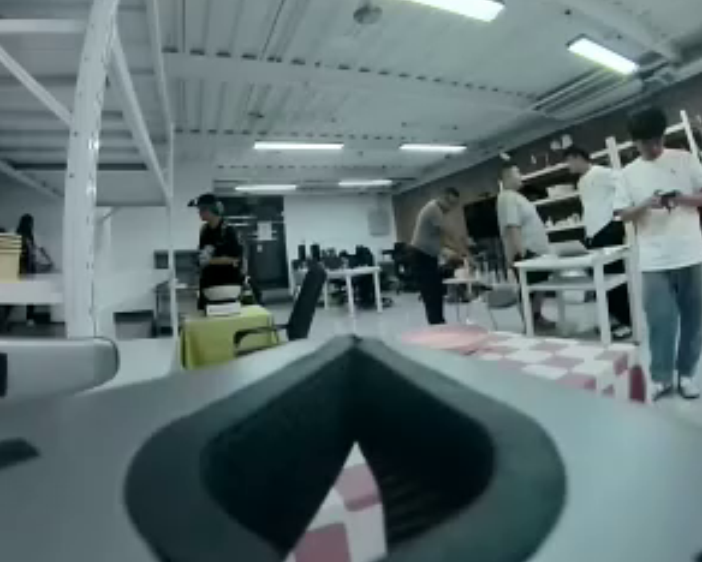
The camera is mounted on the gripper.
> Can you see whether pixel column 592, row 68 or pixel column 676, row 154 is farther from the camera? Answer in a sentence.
Pixel column 592, row 68 lies farther out.
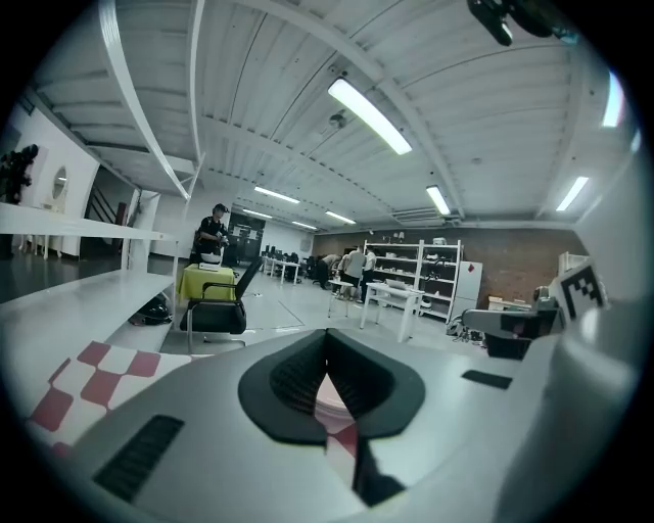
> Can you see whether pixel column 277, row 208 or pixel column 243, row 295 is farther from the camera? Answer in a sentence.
Pixel column 277, row 208 lies farther out.
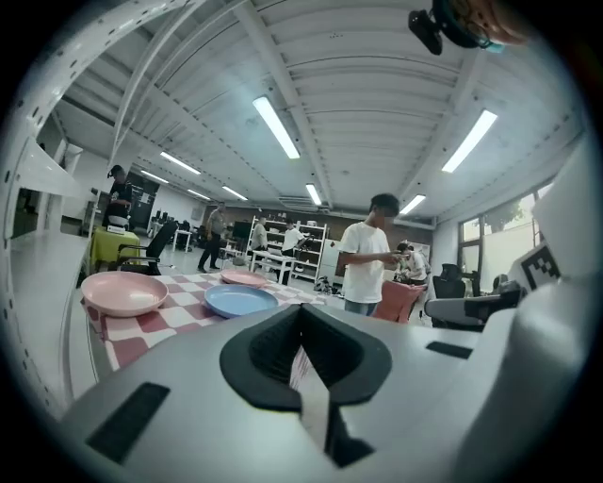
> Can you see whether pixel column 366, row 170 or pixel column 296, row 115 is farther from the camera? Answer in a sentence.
Pixel column 366, row 170 lies farther out.
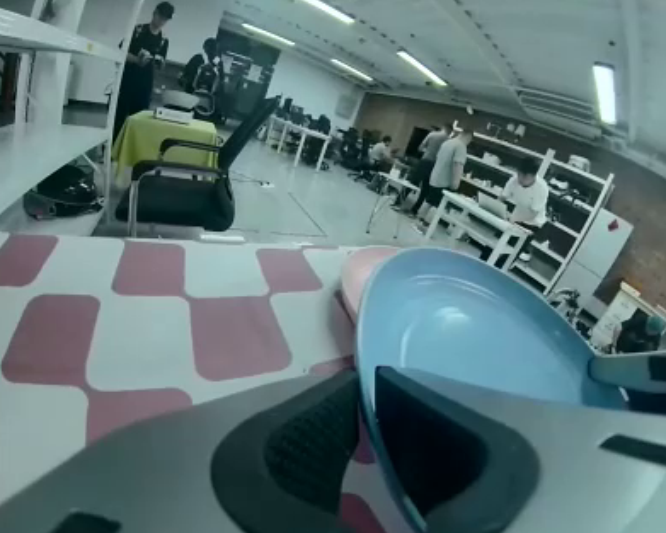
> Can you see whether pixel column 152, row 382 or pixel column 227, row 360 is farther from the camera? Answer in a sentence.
Pixel column 227, row 360 lies farther out.
